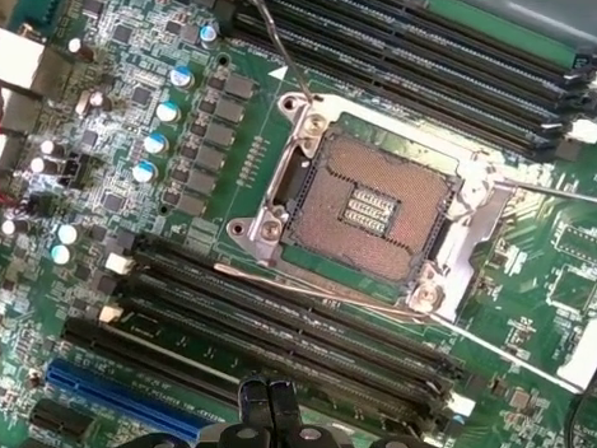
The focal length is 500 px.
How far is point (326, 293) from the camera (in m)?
0.210
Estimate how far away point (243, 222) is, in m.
0.210
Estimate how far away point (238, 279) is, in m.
0.209
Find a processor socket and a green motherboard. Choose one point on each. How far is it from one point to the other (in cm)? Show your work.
Processor socket: pixel (371, 209), depth ~ 20.7 cm
Green motherboard: pixel (542, 283), depth ~ 20.7 cm
Offset in the image plane ~ 7.8 cm
Depth offset = 20.7 - 20.7 = 0.0 cm
Straight-line distance = sqrt(offset in the image plane**2 + depth offset**2) = sqrt(7.8**2 + 0.0**2) = 7.8 cm
